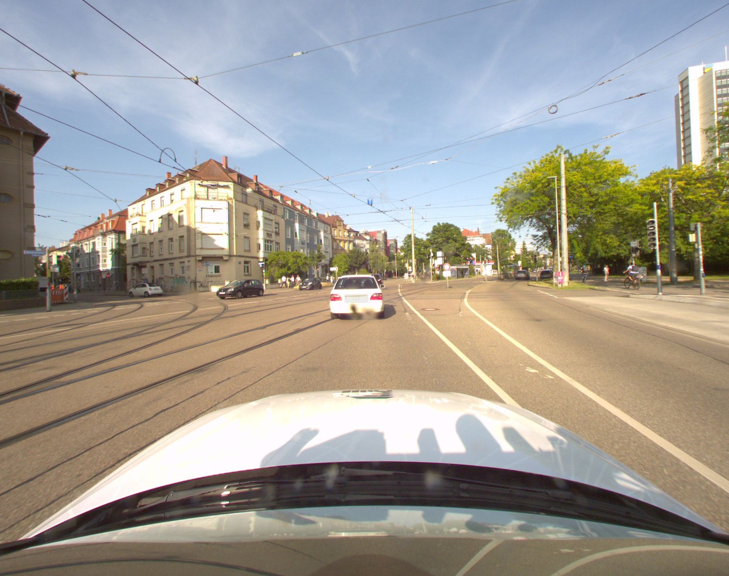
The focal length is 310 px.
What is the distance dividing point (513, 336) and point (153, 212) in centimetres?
5305

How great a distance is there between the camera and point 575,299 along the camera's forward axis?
15135 millimetres

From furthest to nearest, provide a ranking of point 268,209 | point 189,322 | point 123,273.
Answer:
point 123,273
point 268,209
point 189,322

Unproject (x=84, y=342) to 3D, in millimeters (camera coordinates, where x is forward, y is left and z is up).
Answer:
(7909, 7037, -1340)

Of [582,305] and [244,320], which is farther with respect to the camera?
[582,305]

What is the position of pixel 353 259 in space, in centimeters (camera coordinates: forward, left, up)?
(6538, 249, 592)

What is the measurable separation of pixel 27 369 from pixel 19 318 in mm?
13390

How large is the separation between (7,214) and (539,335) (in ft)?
107

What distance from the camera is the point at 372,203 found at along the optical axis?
17242 mm

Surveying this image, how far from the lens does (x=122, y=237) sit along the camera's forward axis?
55.0m

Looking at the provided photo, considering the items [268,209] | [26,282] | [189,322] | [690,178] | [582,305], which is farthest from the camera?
[268,209]

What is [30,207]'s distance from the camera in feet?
72.9

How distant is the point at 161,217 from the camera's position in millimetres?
44025

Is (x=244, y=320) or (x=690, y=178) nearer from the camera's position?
(x=244, y=320)

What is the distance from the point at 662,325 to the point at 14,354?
1520 centimetres

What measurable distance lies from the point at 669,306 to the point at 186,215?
149 feet

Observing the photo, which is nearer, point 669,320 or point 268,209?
point 669,320

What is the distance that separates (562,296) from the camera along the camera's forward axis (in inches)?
659

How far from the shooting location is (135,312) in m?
15.4

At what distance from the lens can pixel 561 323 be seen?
29.3 feet

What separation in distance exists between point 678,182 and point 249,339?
35.2m

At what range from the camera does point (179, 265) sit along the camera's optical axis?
41600 mm

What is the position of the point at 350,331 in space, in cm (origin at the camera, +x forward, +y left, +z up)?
(828, 39, -110)
